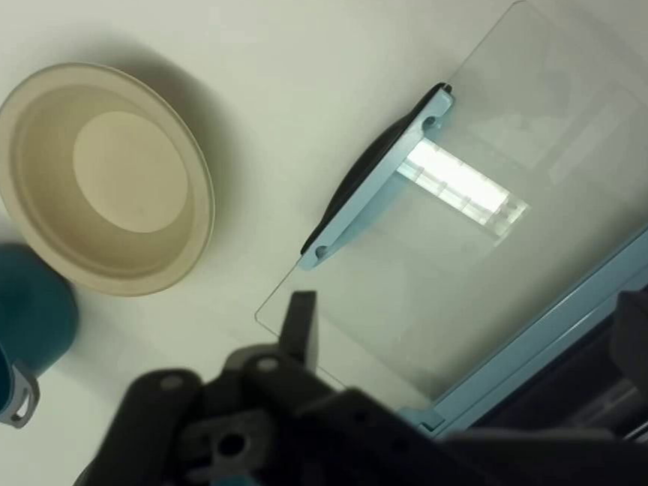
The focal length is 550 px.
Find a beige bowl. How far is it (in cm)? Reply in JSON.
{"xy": [103, 183], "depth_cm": 40.2}
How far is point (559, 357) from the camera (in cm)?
33.3
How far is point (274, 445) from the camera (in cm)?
11.4
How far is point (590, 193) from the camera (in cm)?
33.4
